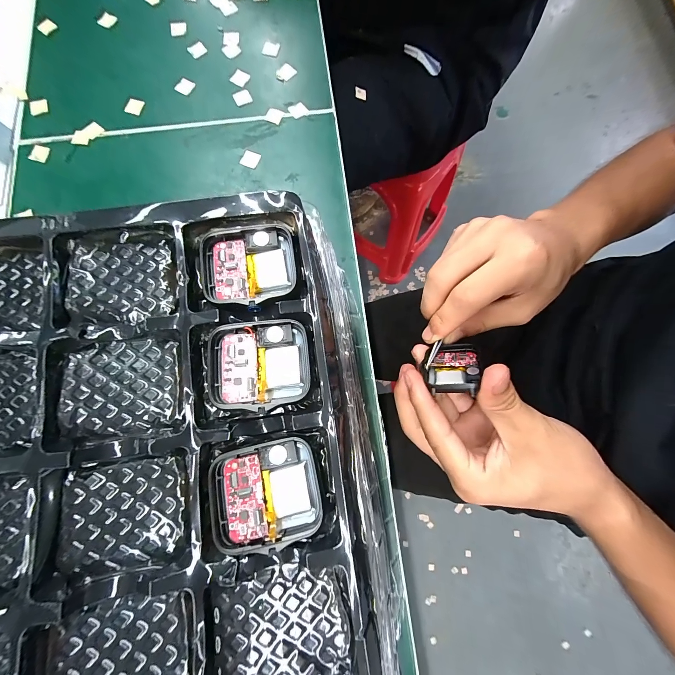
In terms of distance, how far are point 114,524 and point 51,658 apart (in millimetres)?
45

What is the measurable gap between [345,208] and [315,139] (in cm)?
7.9

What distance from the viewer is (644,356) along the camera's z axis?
0.248 metres

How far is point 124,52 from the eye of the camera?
29.4 centimetres

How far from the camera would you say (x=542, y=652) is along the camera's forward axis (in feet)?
2.526

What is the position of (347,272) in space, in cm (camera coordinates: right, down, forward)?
(0.9, -5.5, 24.3)

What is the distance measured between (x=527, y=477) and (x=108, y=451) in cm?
22.0

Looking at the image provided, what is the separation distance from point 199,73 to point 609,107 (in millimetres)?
1703

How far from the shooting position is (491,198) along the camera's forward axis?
115.6cm

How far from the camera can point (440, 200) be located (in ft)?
3.295

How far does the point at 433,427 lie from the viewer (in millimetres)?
181

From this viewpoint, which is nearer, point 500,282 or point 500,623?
point 500,282

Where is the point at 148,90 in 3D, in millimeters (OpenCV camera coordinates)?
(-185, -241, 282)

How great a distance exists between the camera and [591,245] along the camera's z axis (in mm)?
226

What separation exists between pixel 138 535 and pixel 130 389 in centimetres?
5.7

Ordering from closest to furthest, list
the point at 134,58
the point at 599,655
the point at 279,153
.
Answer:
the point at 279,153 < the point at 134,58 < the point at 599,655

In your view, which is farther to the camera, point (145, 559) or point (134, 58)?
point (134, 58)

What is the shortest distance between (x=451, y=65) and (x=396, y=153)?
0.460ft

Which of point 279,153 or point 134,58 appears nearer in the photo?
point 279,153

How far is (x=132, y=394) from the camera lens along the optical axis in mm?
124

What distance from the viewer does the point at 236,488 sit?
0.117m

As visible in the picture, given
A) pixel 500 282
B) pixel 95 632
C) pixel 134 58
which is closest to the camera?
pixel 95 632

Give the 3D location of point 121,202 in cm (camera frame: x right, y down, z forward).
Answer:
(-19.7, -12.3, 26.3)
